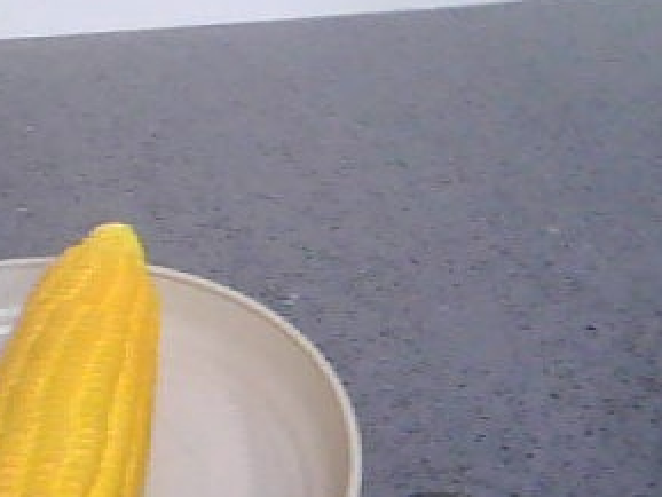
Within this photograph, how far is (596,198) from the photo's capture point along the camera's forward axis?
1.607ft

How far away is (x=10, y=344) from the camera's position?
1.077 feet

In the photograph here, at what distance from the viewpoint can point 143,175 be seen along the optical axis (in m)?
0.498

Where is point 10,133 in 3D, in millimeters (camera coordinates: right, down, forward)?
(-145, -52, 526)

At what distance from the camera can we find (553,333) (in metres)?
0.407

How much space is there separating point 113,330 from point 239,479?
0.057 meters

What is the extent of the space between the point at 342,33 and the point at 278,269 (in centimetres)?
22.9

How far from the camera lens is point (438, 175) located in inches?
19.89

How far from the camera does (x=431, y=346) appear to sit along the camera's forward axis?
39.8 cm

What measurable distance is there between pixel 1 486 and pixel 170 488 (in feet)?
0.209

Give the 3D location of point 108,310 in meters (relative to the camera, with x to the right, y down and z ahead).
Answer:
(-0.065, 0.018, 0.337)

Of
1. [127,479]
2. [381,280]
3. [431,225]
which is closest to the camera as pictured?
[127,479]

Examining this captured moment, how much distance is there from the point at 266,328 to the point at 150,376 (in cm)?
5.1

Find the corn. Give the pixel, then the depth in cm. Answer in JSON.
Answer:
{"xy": [46, 466], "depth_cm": 28.2}

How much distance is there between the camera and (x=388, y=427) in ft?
1.188

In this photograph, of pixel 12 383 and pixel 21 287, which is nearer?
pixel 12 383

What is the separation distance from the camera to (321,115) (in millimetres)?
550

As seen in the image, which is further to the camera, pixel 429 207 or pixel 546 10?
pixel 546 10
